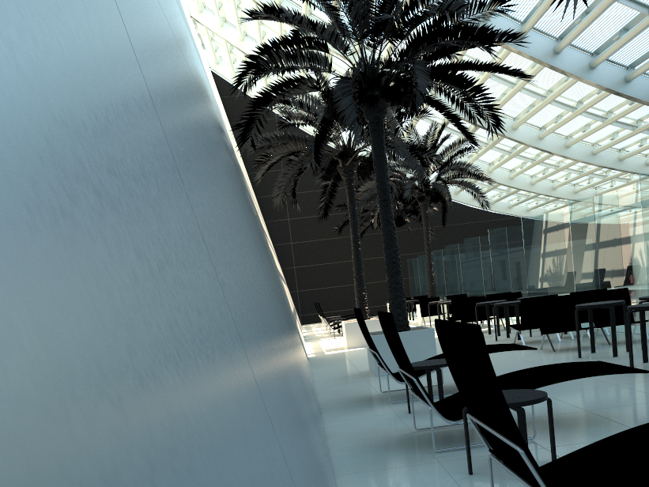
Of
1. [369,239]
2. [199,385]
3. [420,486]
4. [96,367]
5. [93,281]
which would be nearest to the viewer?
[96,367]

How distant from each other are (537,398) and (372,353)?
4459 millimetres

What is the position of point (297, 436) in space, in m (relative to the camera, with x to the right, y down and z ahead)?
(-0.11, 0.76, 2.65)

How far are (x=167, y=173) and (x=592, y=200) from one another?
13496mm

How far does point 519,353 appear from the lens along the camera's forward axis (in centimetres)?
1139

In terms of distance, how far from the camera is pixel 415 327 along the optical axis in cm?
1166

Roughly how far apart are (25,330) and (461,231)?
3668 cm

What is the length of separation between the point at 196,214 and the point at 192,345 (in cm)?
90

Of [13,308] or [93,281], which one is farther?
[93,281]

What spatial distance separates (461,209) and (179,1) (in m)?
25.5

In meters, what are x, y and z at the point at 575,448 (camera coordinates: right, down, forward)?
(1.87, 1.50, 4.90)

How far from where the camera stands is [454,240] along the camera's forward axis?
3634cm

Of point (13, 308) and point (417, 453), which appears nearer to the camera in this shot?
point (13, 308)

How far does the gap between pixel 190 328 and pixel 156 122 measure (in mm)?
836

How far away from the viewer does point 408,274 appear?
36107 millimetres

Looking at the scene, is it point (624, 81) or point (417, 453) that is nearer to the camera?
point (417, 453)

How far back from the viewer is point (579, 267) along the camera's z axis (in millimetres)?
13737

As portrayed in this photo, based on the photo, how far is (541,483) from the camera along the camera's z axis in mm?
2718

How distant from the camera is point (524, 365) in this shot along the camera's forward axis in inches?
387

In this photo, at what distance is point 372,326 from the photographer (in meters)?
16.7

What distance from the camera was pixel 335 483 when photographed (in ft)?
15.5

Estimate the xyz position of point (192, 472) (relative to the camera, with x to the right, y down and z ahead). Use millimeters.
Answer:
(-151, 257, 754)

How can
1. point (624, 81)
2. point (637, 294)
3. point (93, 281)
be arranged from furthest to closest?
1. point (624, 81)
2. point (637, 294)
3. point (93, 281)
